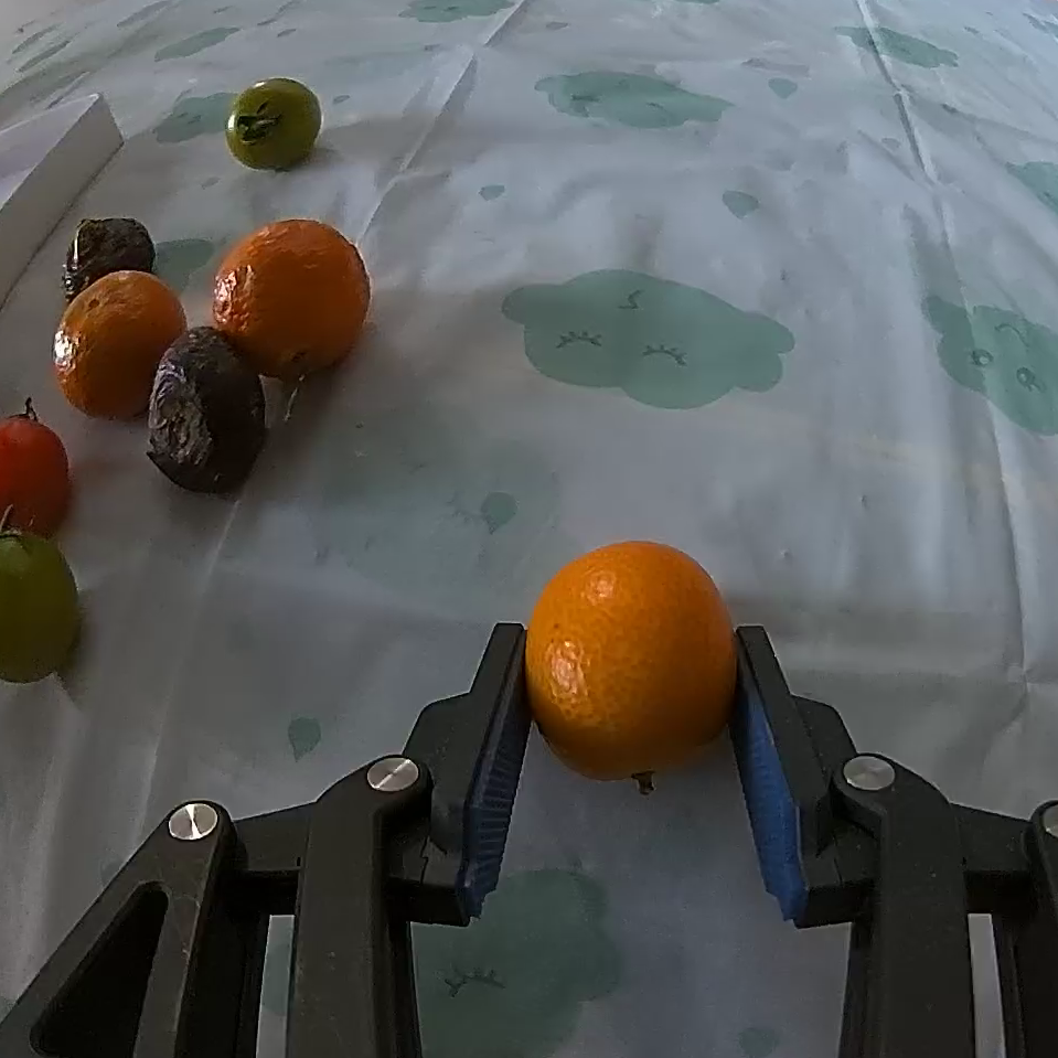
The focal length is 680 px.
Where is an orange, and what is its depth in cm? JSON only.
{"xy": [628, 660], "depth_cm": 9.5}
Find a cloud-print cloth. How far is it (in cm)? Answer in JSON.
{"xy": [852, 220], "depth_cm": 19.6}
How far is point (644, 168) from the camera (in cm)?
20.6
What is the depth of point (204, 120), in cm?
24.2
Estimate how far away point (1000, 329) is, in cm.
17.4
